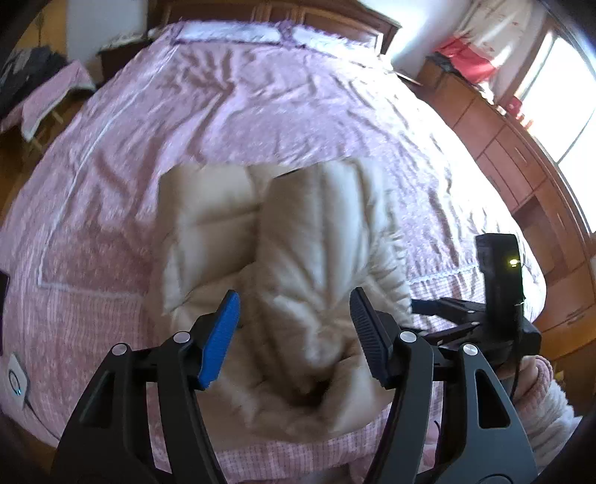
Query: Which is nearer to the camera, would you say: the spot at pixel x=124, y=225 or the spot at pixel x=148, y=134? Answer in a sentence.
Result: Between the spot at pixel x=124, y=225 and the spot at pixel x=148, y=134, the one more in the foreground is the spot at pixel x=124, y=225.
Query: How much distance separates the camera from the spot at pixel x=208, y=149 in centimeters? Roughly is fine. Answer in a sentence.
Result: The estimated depth of the spot at pixel x=208, y=149 from the camera is 37 centimeters.
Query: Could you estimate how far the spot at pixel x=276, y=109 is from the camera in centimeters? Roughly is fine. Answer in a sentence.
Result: The camera's distance to the spot at pixel x=276, y=109 comes out to 49 centimeters.
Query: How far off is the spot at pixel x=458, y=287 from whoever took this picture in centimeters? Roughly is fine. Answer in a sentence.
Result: From where the picture was taken, the spot at pixel x=458, y=287 is about 33 centimeters away.
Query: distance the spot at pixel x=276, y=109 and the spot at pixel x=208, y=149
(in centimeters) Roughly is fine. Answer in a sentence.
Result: Measured point to point, the spot at pixel x=276, y=109 and the spot at pixel x=208, y=149 are 23 centimeters apart.
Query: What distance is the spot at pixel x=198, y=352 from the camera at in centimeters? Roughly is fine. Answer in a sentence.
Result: By my estimate, the spot at pixel x=198, y=352 is 7 centimeters from the camera.
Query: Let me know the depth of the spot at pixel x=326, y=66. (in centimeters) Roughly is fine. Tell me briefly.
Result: The depth of the spot at pixel x=326, y=66 is 88 centimeters.
